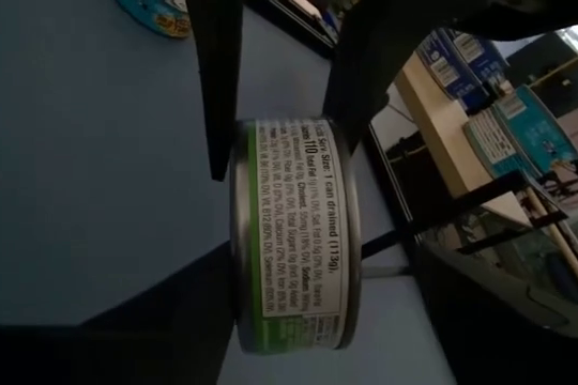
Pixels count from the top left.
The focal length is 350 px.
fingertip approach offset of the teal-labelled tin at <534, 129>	20.7cm.
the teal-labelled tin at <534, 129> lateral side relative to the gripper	Right.
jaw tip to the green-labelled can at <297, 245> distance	2.2cm.
